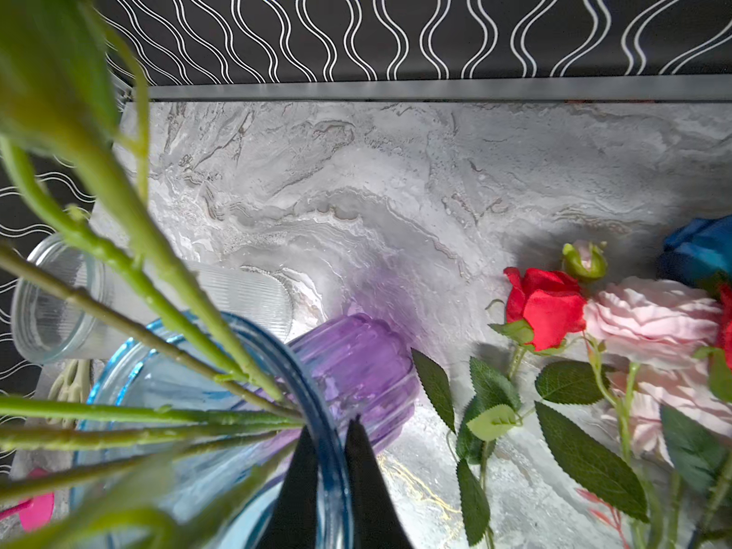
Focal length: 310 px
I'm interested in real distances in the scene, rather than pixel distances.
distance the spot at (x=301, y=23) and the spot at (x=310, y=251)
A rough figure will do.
About 23 cm apart.
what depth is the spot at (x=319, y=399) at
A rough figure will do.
Approximately 8 cm.
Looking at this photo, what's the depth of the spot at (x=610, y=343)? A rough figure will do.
It's roughly 21 cm from the lens.
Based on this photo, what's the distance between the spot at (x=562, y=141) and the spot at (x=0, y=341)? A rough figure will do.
I get 76 cm.
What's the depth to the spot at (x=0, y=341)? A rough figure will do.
It's roughly 41 cm from the lens.
